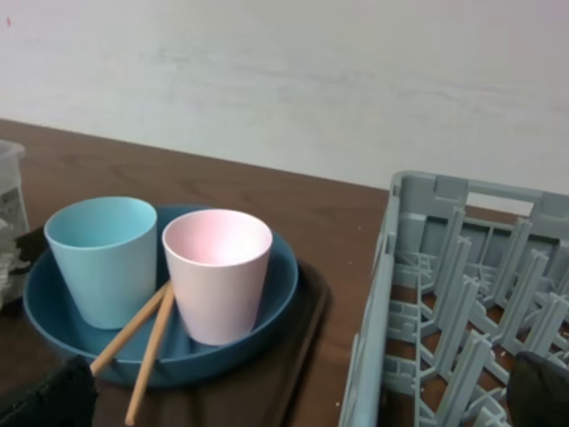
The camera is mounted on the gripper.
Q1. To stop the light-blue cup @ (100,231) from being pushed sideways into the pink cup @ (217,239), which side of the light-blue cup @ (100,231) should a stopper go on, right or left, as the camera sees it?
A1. right

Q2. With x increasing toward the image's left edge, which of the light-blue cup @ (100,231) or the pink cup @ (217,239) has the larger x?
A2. the light-blue cup

